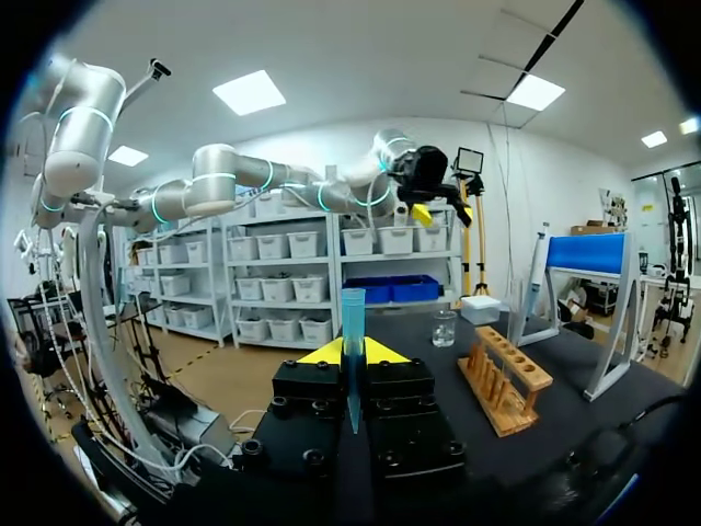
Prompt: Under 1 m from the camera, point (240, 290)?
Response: nope

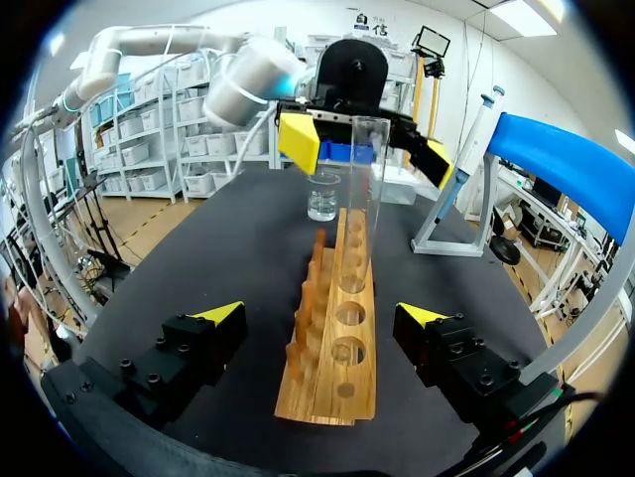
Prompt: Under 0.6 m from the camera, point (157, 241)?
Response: nope

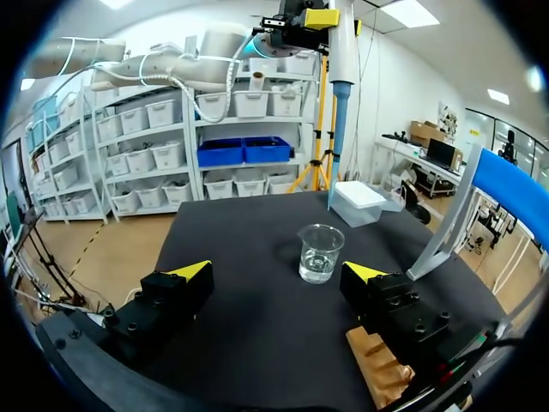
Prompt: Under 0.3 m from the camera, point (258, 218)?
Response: nope

